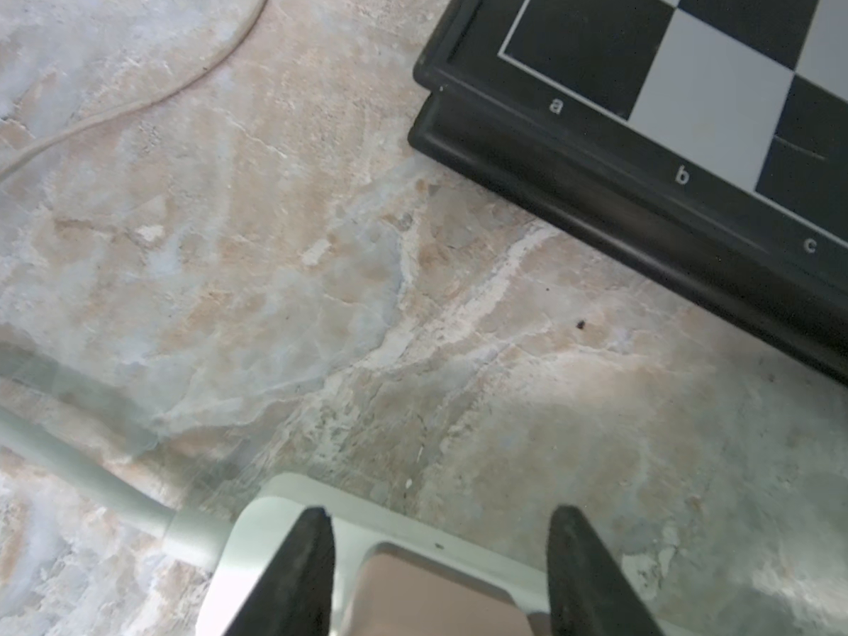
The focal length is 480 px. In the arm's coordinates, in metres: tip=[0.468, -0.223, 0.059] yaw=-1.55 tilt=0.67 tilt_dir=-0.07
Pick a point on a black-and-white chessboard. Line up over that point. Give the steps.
Black-and-white chessboard: at (833, 10)
Going straight down, the gripper lands at: (422, 473)
Offset right in the picture ≈ 0.120 m
Offset up in the picture ≈ 0.127 m
Picture right, in the arm's axes = (cos(yaw), sin(yaw)) = (cos(-1.55), sin(-1.55)) = (0.021, -1.000)
Picture up, in the arm's axes = (-sin(yaw), cos(yaw)) = (1.000, 0.021)
Move = offset right × picture right + offset up × picture up = 0.120 × (0.021, -1.000) + 0.127 × (1.000, 0.021) = (0.130, -0.117) m
Goal = tip + move = (0.468, -0.223) + (0.130, -0.117) = (0.598, -0.340) m
Length of the move = √(0.130² + (-0.117)²) = 0.175 m
Lined up already (within 0.02 m)? 0.175 ≥ 0.02, so no
